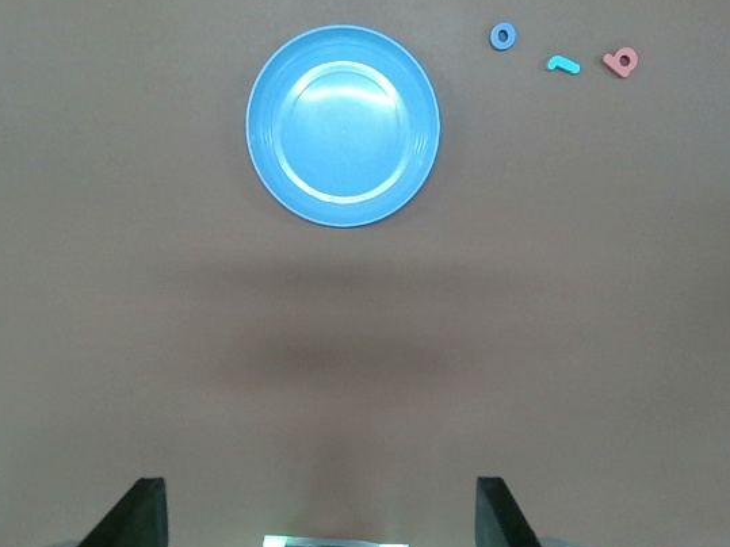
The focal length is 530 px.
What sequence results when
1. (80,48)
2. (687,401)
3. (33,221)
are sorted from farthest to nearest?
(687,401)
(33,221)
(80,48)

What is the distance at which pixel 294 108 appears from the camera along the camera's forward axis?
0.549 meters

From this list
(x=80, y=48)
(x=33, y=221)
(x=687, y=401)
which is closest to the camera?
(x=80, y=48)

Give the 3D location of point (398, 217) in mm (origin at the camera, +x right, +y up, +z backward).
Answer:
(37, 62, -585)

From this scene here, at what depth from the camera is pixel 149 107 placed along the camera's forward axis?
55.4 centimetres

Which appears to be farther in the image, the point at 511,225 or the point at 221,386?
the point at 221,386

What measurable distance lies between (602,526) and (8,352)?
2.586 feet

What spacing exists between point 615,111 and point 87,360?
2.183 ft

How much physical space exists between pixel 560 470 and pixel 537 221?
32.5cm

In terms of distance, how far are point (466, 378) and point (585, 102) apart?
0.334 meters

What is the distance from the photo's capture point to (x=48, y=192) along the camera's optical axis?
0.575m

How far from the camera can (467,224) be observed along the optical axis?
0.588 m

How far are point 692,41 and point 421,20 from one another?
10.92 inches

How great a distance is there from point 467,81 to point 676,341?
39.2 centimetres

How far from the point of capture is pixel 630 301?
2.005 ft

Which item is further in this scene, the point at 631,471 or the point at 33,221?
the point at 631,471

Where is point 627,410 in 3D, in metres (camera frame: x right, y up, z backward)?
(0.325, -0.170, -0.645)

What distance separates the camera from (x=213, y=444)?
654mm

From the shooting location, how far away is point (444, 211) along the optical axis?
0.584 m

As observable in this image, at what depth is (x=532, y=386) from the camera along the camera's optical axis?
636 millimetres

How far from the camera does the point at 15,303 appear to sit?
23.88 inches

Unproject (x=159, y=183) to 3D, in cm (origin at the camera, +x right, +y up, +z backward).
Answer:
(-22.6, 9.9, -57.4)
